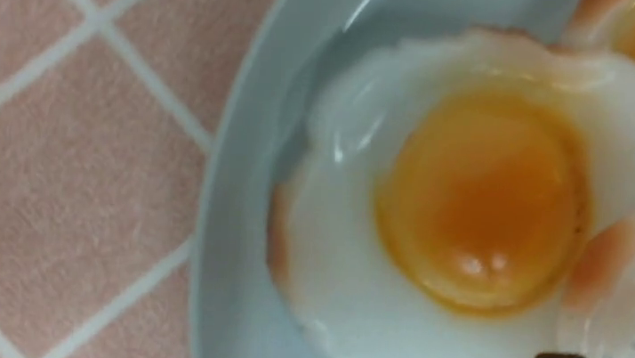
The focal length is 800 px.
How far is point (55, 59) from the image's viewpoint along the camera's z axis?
161 mm

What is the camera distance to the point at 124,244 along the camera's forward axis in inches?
6.33

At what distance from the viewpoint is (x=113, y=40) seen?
0.163m

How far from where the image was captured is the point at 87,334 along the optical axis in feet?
0.521

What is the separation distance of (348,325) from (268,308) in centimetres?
1.7

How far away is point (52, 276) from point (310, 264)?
5.0 centimetres

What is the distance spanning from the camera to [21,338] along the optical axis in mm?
157

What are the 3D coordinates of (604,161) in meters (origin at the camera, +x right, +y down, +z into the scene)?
(0.053, -0.003, 0.145)

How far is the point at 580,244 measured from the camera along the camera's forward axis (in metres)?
0.146

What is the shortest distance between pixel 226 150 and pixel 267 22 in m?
0.024

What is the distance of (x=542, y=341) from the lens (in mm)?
150

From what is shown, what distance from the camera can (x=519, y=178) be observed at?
0.473 feet

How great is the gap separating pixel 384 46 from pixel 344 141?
0.89 inches

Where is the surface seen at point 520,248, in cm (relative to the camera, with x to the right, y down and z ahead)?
(3.7, 1.3, 14.4)

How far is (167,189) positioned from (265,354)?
0.038m

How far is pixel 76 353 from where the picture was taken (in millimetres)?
158

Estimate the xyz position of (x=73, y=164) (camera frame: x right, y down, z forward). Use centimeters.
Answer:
(-4.7, -0.3, 16.0)
